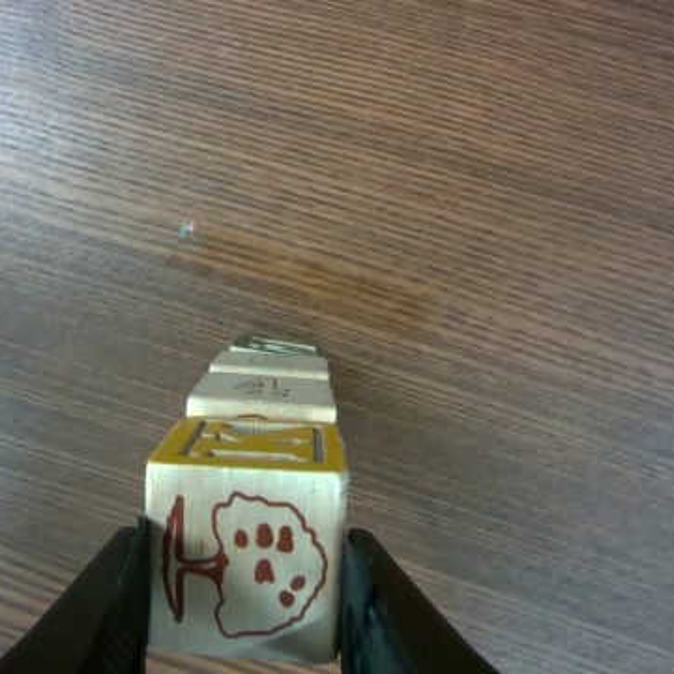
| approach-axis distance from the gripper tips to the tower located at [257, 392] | 4.3 cm |
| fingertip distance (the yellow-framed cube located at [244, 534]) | 0.7 cm |
